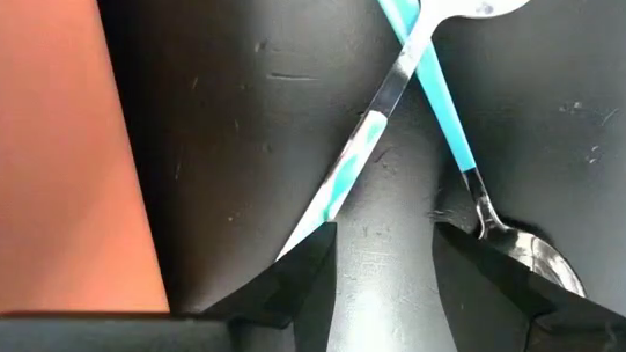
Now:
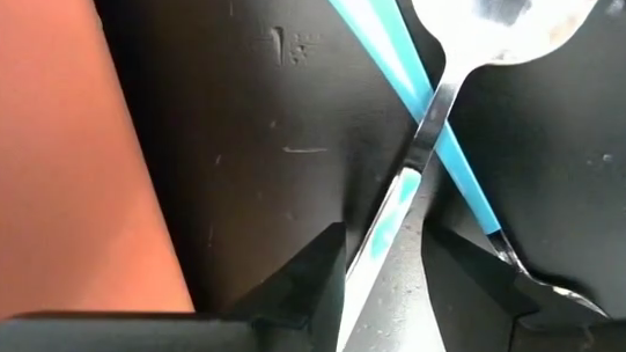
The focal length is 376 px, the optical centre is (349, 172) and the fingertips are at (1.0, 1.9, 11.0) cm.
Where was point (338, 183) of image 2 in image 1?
[317, 115]
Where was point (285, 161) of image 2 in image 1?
[265, 88]
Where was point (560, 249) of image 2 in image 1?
[528, 194]
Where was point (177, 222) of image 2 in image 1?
[146, 164]
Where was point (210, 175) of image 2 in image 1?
[184, 93]
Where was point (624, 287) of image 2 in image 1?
[582, 237]
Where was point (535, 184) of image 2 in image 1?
[511, 127]
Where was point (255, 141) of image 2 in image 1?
[236, 65]
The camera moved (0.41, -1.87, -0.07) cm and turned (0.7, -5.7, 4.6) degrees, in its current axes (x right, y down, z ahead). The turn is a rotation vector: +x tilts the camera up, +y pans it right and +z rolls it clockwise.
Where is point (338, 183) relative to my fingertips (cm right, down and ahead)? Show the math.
Match in image 1: (317, 115)
Lens distortion: small
Corrected for the turn = (317, 115) rotated by (-0.7, 5.7, -4.6) degrees = (350, 121)
Parallax in y = 121 - 183 = -62 px
Pixels from centre = 121 - 172 = -51 px
Depth = (focal length * move down - pixels from centre * move ahead) / parallax = (376 * (-1.87) - (-51) * (-0.07)) / (-62) = (-703.12 - 3.57) / (-62) = -706.69 / (-62) = 11.4 cm
Right of the camera = (x - centre x) * depth / focal length = (338 - 349) * 11.4 / 376 = -0.3 cm
Down from the camera = (y - centre y) * depth / focal length = (183 - 172) * 11.4 / 376 = 0.3 cm
Offset = (right, down, depth) - fingertips = (-0.3, 0.3, 11.4) - (1.0, 1.9, 11.0) = (-1.3, -1.6, 0.4) cm
Is that point where the fingertips would close? maybe
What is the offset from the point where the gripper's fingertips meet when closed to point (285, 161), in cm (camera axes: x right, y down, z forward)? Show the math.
Match in image 1: (265, 88)
Lens distortion: small
Corrected for the turn = (265, 88) rotated by (-0.7, 5.7, -4.6) degrees = (298, 100)
Parallax in y = 100 - 161 = -61 px
Pixels from centre = 100 - 172 = -72 px
Depth = (focal length * move down - pixels from centre * move ahead) / parallax = (376 * (-1.87) - (-72) * (-0.07)) / (-61) = (-703.12 - 5.04) / (-61) = -708.16 / (-61) = 11.6 cm
Right of the camera = (x - centre x) * depth / focal length = (285 - 349) * 11.6 / 376 = -2.0 cm
Down from the camera = (y - centre y) * depth / focal length = (161 - 172) * 11.6 / 376 = -0.3 cm
Offset = (right, down, depth) - fingertips = (-2.0, -0.3, 11.6) - (1.0, 1.9, 11.0) = (-3.0, -2.2, 0.6) cm
Is that point where the fingertips would close? no
